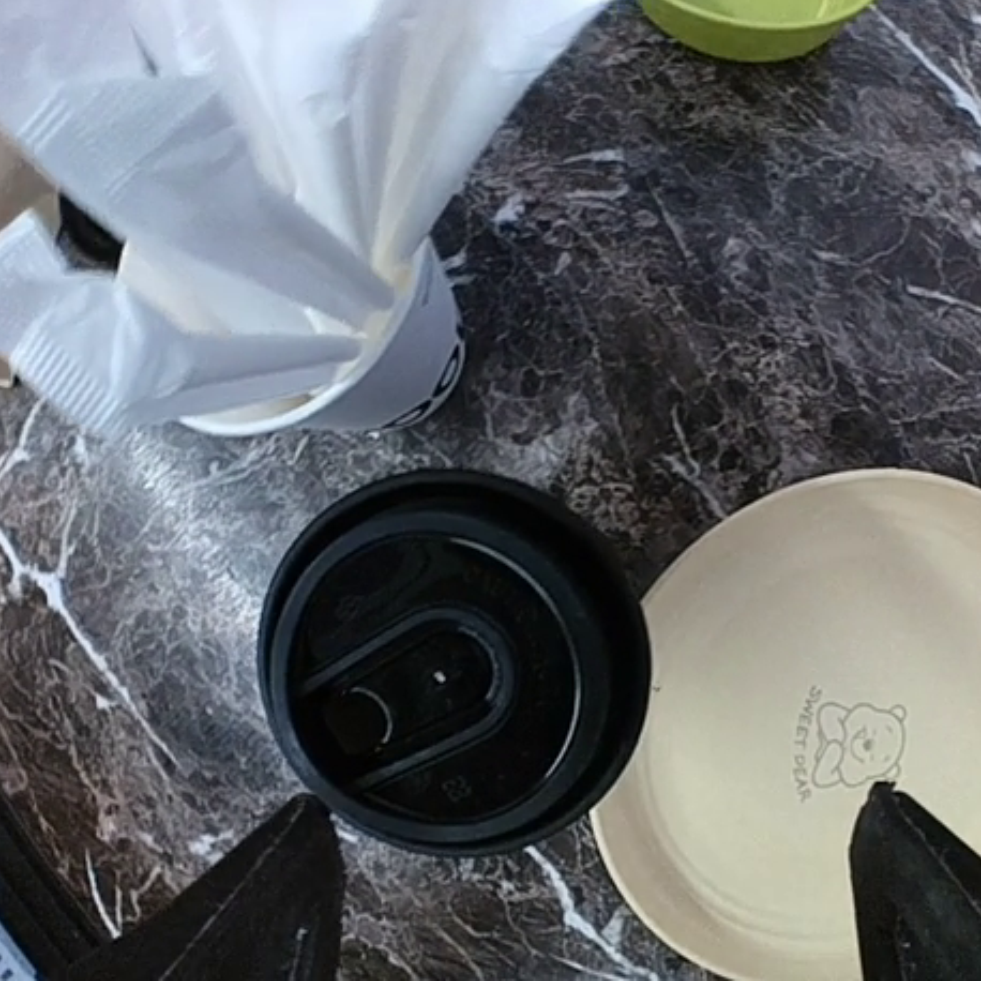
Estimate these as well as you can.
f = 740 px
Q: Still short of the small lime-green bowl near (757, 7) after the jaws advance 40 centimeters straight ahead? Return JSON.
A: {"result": false}
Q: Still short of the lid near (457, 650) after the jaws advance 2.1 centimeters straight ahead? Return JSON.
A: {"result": true}
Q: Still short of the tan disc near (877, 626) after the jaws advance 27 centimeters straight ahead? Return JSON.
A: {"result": false}
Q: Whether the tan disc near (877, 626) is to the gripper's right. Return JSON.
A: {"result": true}
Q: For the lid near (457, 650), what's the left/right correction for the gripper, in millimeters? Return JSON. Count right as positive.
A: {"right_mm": -29}
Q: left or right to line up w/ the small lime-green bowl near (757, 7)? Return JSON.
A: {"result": "right"}
